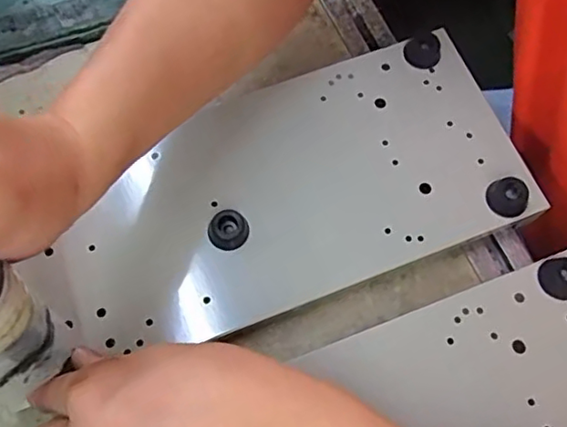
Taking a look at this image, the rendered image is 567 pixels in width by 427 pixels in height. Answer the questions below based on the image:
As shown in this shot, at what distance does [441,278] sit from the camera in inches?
15.03

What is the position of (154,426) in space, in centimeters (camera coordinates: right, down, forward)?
(-5.4, 8.9, 24.3)

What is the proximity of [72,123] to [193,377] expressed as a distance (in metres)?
0.119

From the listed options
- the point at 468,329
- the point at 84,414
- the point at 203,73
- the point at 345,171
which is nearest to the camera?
the point at 84,414

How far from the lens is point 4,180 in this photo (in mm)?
187

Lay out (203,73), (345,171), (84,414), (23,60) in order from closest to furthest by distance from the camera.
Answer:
(84,414), (203,73), (345,171), (23,60)

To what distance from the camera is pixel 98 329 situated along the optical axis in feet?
1.121

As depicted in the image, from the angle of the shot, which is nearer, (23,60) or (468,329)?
(468,329)

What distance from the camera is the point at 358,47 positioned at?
1.523 ft

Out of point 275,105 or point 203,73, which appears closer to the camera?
point 203,73

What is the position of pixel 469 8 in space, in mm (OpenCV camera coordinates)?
(477, -524, 1503)

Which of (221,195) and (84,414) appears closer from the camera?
(84,414)

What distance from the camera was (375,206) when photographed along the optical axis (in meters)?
0.375

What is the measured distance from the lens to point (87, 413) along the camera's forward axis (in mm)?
242

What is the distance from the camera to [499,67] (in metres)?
1.529

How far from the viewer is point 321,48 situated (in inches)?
18.10

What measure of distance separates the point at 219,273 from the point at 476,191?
17.3 cm

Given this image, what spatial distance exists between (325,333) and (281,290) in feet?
0.135

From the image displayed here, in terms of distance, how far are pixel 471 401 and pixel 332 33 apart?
295 millimetres

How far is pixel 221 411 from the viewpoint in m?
0.247

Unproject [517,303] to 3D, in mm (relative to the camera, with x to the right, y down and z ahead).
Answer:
(138, 53, 346)

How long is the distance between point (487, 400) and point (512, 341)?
37 mm

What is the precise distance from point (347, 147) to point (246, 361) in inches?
7.10
